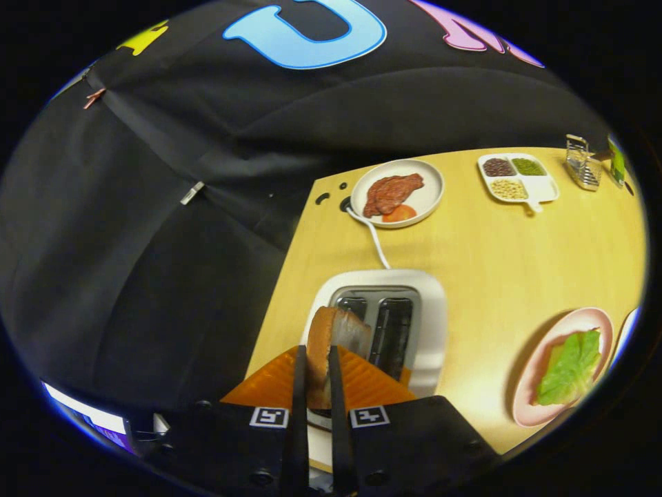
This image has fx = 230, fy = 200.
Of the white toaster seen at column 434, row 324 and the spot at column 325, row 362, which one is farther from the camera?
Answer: I think the white toaster seen at column 434, row 324.
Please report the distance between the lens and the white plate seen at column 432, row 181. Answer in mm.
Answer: I'd say 423 millimetres.
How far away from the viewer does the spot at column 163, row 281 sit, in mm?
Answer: I'd say 560 millimetres.
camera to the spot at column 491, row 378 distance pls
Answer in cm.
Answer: About 18.7 centimetres.
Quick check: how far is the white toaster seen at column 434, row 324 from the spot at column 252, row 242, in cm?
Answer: It comes to 82.9 centimetres.
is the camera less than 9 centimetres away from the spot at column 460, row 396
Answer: no
